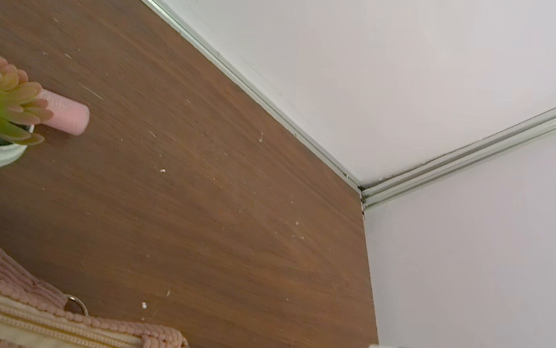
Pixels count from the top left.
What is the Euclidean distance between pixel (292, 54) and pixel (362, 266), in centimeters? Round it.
approximately 38 cm

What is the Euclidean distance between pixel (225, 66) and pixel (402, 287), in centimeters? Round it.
approximately 48 cm

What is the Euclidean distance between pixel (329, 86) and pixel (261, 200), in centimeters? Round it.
approximately 21 cm

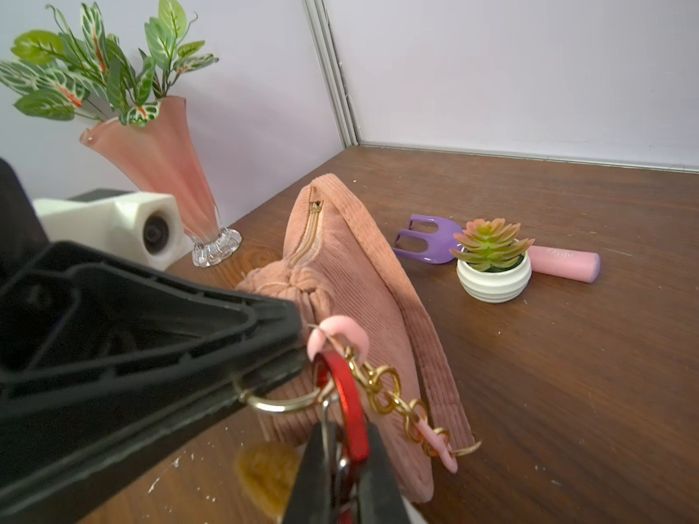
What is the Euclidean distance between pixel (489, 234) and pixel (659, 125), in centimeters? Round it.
approximately 28 cm

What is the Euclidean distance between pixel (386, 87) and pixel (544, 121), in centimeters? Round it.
approximately 33 cm

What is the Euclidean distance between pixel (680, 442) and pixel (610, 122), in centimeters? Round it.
approximately 36 cm

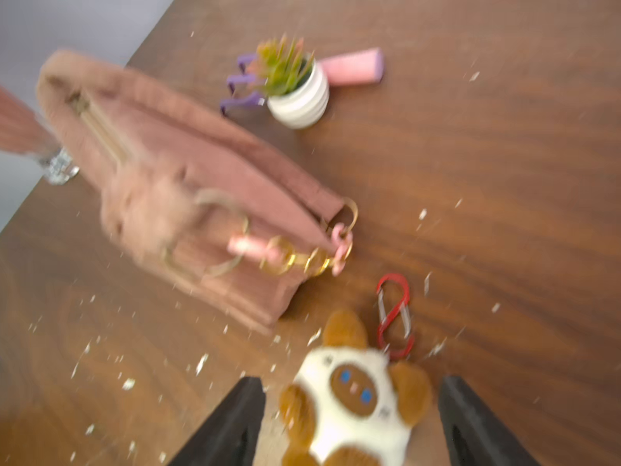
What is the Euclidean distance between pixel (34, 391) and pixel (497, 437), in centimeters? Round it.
approximately 47 cm

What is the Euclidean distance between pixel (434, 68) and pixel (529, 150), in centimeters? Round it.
approximately 13 cm

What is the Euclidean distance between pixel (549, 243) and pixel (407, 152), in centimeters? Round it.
approximately 13 cm

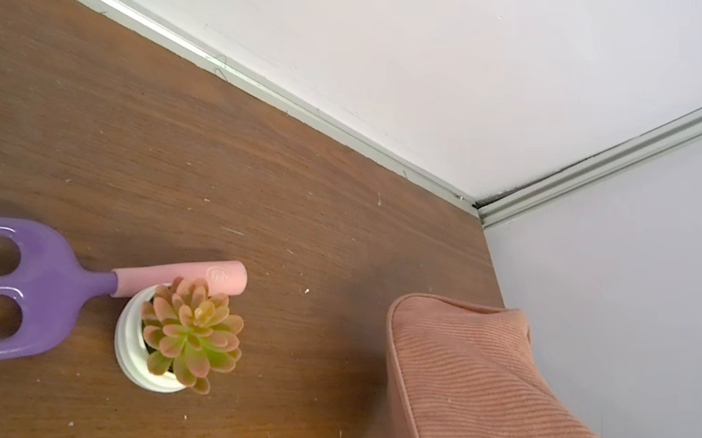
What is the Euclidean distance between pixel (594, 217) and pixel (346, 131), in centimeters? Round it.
approximately 44 cm

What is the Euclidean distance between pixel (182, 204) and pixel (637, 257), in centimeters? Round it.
approximately 67 cm

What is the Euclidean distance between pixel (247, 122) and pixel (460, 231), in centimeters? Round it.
approximately 41 cm

